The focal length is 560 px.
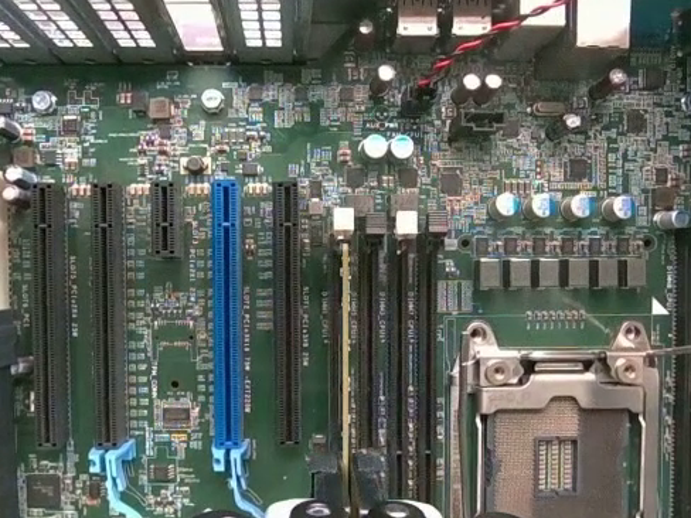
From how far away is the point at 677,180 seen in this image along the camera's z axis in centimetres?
20.8

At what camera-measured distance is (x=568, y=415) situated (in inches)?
7.83

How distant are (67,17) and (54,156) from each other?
49 mm

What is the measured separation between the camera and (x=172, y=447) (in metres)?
0.19

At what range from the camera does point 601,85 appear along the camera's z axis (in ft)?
0.66

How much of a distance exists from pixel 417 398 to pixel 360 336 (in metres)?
0.03

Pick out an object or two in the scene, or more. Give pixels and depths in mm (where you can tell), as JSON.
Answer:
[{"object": "ram", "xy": [346, 368]}, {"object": "empty processor socket", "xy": [558, 453], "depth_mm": 199}, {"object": "motherboard", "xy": [177, 128], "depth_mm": 192}]

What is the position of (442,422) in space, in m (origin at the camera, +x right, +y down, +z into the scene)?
(0.034, 0.058, 0.196)

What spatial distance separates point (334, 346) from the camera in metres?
0.19

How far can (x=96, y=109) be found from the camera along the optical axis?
0.19 meters

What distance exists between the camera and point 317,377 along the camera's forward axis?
193 millimetres

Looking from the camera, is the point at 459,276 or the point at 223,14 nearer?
the point at 223,14

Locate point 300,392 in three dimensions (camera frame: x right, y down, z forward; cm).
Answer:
(-1.5, 4.6, 18.8)

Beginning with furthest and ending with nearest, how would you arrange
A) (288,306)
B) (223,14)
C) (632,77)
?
(632,77), (288,306), (223,14)

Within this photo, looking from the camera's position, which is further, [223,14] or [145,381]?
[145,381]

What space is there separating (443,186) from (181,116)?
94 mm

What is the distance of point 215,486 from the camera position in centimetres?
18.9

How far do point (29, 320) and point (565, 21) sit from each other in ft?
0.66
